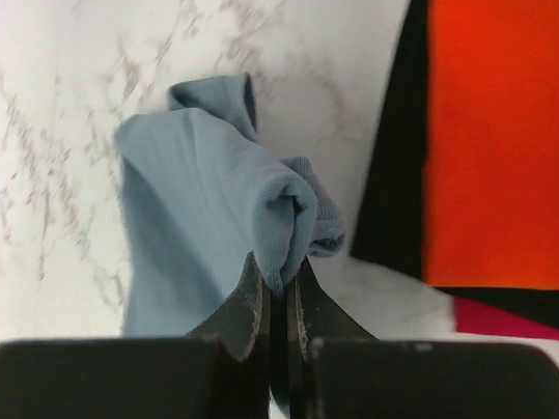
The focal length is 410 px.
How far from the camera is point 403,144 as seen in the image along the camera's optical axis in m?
0.296

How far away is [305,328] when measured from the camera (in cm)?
8.1

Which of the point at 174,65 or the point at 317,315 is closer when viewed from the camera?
the point at 317,315

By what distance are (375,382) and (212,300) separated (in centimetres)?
29.8

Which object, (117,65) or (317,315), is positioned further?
(117,65)

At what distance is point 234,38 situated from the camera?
0.333 meters

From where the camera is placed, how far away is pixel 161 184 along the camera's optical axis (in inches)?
12.55

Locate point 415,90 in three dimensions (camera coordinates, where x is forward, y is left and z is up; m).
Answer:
(0.287, -0.097, 0.085)

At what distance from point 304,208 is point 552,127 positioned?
200 mm

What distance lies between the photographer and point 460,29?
0.801 feet

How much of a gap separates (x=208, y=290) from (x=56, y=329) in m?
0.159

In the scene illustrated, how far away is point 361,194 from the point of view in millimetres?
321

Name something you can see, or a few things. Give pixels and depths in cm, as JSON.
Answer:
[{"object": "red shirt", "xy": [522, 320], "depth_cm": 29.4}, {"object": "black shirt", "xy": [392, 195], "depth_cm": 30.2}]

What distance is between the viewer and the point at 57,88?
359 millimetres

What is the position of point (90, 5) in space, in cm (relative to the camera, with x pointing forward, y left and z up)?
(35.2, 16.5, 17.8)

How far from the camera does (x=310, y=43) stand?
0.324m

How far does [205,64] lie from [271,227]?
0.257 meters

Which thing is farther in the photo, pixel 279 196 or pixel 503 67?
pixel 503 67
